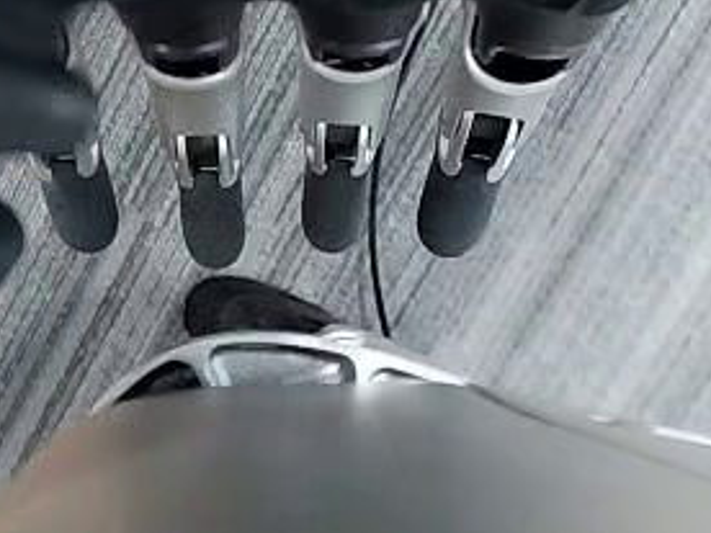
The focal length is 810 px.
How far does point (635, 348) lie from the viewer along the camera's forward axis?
63.3 centimetres

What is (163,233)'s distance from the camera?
0.587m

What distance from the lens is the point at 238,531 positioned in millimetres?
123

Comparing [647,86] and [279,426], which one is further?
[647,86]

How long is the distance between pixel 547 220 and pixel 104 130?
0.323m

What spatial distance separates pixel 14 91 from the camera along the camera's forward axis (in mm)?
60

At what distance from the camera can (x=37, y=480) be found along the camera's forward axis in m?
0.135

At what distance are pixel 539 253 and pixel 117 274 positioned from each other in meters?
0.303

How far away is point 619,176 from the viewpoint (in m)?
0.642

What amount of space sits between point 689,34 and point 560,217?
5.81 inches

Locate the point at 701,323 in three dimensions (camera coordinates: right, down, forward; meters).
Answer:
(0.240, 0.046, 0.642)

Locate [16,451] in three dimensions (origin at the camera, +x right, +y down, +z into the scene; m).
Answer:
(-0.248, 0.133, 0.552)

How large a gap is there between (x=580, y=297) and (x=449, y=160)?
0.467 meters

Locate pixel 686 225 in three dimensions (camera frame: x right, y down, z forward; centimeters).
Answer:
(22.6, -2.2, 64.6)

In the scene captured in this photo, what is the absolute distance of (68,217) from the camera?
190 mm

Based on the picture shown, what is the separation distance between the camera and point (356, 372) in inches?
7.67

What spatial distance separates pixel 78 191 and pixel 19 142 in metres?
0.119

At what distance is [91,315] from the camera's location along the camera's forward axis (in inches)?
22.54

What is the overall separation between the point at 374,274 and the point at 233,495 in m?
0.478

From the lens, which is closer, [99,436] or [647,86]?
[99,436]
